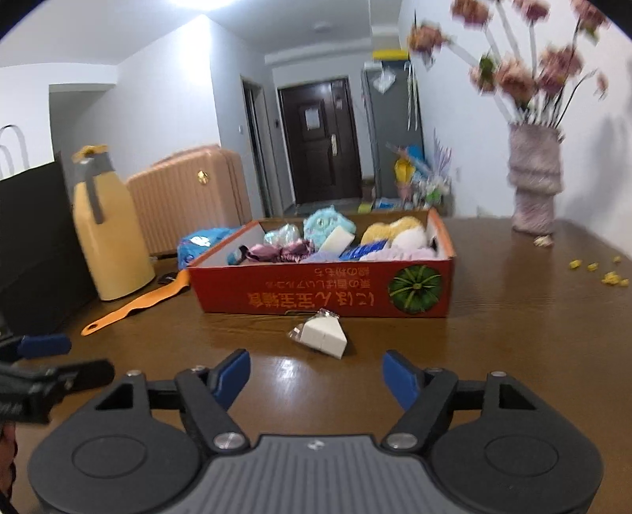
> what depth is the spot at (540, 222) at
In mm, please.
Roughly 482 mm.
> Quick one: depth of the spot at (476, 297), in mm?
The depth is 333 mm.
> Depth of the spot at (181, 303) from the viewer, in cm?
I'd say 43.3 cm.
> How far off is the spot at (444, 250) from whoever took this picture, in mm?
It's 305 mm away.
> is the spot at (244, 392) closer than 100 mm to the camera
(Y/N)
N
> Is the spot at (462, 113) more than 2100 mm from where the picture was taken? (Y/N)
N
